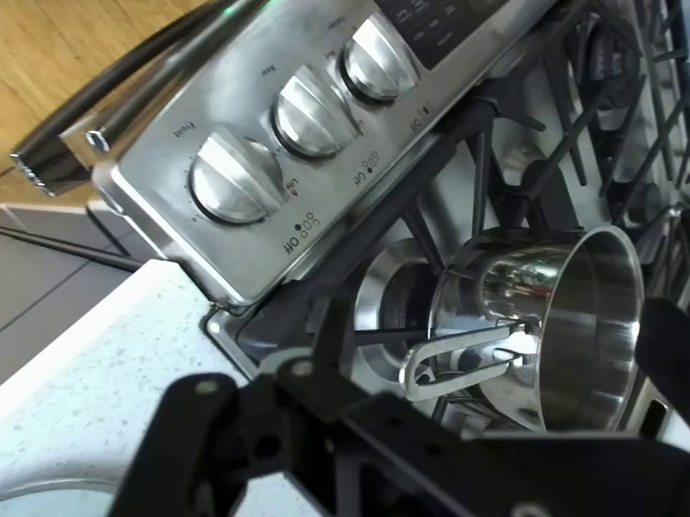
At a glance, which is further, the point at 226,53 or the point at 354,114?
the point at 354,114

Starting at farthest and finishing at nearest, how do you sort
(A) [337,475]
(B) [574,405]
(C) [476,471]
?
(B) [574,405]
(A) [337,475]
(C) [476,471]

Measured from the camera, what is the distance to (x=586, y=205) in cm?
63.5

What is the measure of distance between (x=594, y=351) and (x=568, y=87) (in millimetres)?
276

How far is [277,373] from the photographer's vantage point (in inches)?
4.57

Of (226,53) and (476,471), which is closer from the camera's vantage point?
(476,471)

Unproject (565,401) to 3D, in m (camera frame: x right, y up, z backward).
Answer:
(0.188, -0.123, -0.434)

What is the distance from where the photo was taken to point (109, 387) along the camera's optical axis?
298mm

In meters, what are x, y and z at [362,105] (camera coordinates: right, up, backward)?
(0.013, 0.107, -0.367)

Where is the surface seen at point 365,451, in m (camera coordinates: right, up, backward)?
(0.004, -0.032, -0.088)

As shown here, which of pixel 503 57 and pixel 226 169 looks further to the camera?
pixel 503 57

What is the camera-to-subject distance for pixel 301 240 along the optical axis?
33.1 centimetres

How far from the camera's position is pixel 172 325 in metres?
0.318

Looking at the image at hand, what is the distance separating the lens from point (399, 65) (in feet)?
1.195

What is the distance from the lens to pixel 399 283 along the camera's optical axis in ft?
1.490

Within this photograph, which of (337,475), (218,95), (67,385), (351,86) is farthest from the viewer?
(351,86)

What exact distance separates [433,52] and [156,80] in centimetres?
21.3

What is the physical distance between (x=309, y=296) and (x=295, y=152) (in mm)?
91

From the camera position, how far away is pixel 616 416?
1.383 ft

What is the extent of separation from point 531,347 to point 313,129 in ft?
0.625

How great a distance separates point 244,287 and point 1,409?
0.419 feet

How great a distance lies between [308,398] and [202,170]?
211 millimetres

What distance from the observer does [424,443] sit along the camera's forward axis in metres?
0.085
